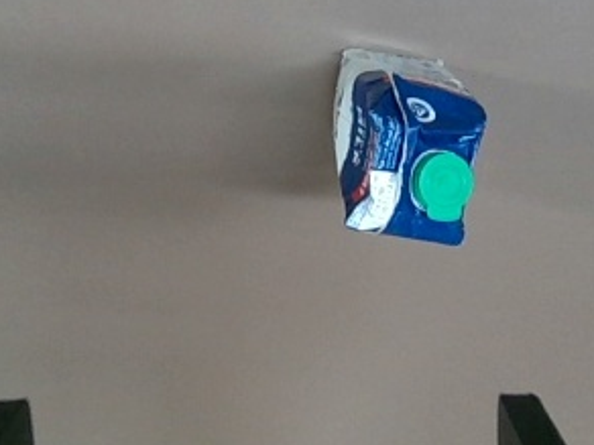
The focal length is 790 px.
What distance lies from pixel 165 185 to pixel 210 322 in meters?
0.119

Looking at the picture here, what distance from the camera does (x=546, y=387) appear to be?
66.8 centimetres

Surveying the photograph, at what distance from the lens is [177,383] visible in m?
0.670

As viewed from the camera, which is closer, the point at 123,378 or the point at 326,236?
the point at 326,236

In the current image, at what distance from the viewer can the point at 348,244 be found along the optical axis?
2.059 feet

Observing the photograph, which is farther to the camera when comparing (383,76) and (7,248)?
(7,248)

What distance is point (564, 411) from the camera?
675 mm

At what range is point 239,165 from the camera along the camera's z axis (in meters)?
0.607

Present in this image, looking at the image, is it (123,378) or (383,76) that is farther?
(123,378)

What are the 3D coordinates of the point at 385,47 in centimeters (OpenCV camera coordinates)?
(6.6, -13.1, 57.6)

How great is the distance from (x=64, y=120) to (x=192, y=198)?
0.372ft

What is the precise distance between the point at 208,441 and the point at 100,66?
0.326 m

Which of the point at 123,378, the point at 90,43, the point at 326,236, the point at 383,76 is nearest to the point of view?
the point at 383,76

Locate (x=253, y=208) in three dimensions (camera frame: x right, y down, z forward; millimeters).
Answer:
(-34, -12, 619)

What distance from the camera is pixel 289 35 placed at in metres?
0.573

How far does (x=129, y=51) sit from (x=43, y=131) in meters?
0.091

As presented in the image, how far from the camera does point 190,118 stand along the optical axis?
0.595 metres

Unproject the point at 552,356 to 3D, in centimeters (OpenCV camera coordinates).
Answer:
(21.0, 10.9, 65.9)

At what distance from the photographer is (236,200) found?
0.616 meters

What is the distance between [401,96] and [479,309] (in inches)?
11.19

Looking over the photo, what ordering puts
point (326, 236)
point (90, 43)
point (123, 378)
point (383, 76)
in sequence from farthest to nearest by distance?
1. point (123, 378)
2. point (326, 236)
3. point (90, 43)
4. point (383, 76)

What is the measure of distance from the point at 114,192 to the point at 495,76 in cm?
30.4

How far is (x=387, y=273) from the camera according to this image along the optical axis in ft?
2.085
